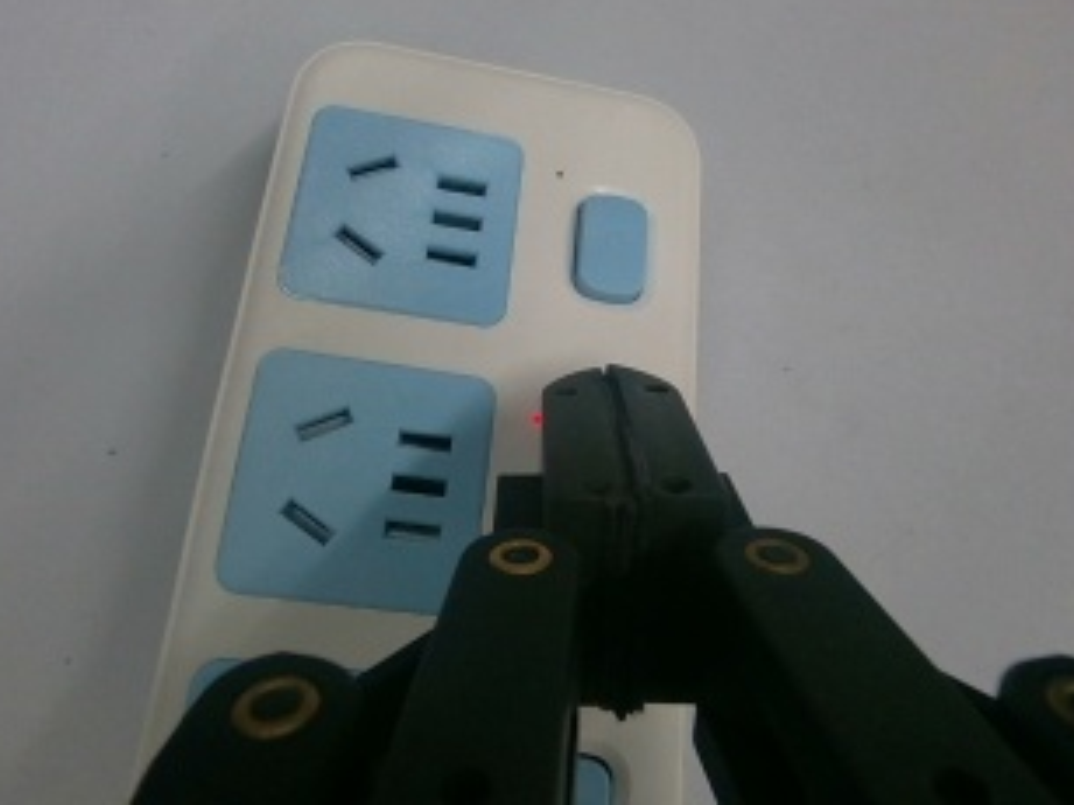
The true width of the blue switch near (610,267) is 1 cm.
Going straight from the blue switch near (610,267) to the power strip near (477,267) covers 2 cm.
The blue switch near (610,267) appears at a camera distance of 12 cm.
